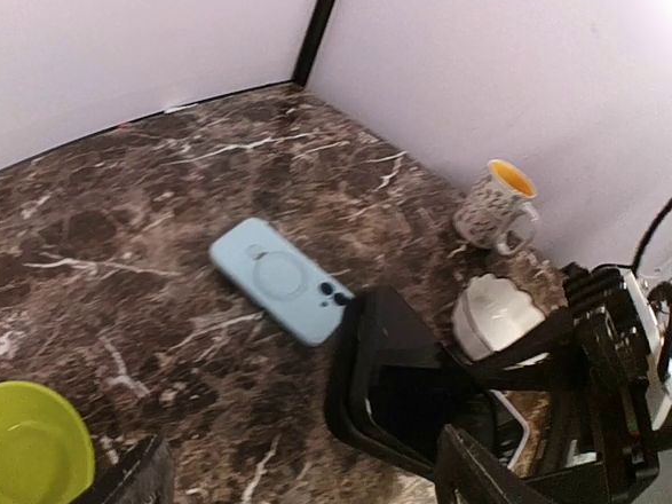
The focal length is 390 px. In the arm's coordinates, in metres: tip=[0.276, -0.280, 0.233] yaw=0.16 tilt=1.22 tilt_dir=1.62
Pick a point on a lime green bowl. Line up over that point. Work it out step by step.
Lime green bowl: at (20, 453)
Where the gripper would land: below the picture
Offset right in the picture: about -0.158 m
Offset up in the picture: about 0.017 m
Picture right, in the arm's axes = (cos(yaw), sin(yaw)) = (cos(0.16), sin(0.16)) = (0.987, 0.159)
Picture up, in the arm's axes = (-sin(yaw), cos(yaw)) = (-0.159, 0.987)
Move = offset right * picture right + offset up * picture up = -0.158 * (0.987, 0.159) + 0.017 * (-0.159, 0.987) = (-0.159, -0.008) m
Target = tip + move = (0.276, -0.280) + (-0.159, -0.008) = (0.117, -0.288) m
Length of the move = sqrt((-0.159)^2 + (-0.008)^2) = 0.159 m
Lined up to begin with (within 0.02 m)? 0.159 >= 0.02, so no
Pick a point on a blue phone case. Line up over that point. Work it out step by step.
Blue phone case: at (284, 282)
Where the gripper would land: below the picture
Offset right in the picture: about 0.041 m
Offset up in the picture: about 0.230 m
Picture right, in the arm's axes = (cos(yaw), sin(yaw)) = (cos(0.16), sin(0.16)) = (0.987, 0.159)
Picture up, in the arm's axes = (-sin(yaw), cos(yaw)) = (-0.159, 0.987)
Move = offset right * picture right + offset up * picture up = 0.041 * (0.987, 0.159) + 0.230 * (-0.159, 0.987) = (0.004, 0.234) m
Target = tip + move = (0.276, -0.280) + (0.004, 0.234) = (0.280, -0.046) m
Length of the move = sqrt(0.004^2 + 0.234^2) = 0.234 m
Lined up to begin with (within 0.02 m)? 0.234 >= 0.02, so no
